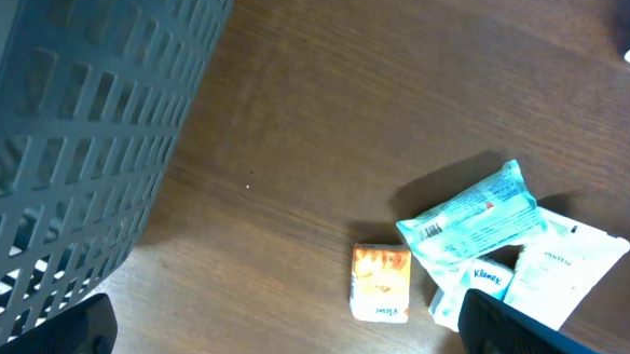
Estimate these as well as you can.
How far away along the pointing direction is the teal packet from the gripper fingertips?
Answer: Around 202 mm forward.
How far away along the pointing direction is the grey basket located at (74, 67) from the gripper fingertips?
Answer: Around 105 mm forward.
Operator check: the grey basket left or right of TCP?
Answer: Confirmed: left.
Left/right offset of the teal packet with respect to the end effector?
Answer: 175 mm to the right, more or less.
Looking through the wrist camera, do I go up or down to face the grey basket head-on?
Answer: Looks like up.
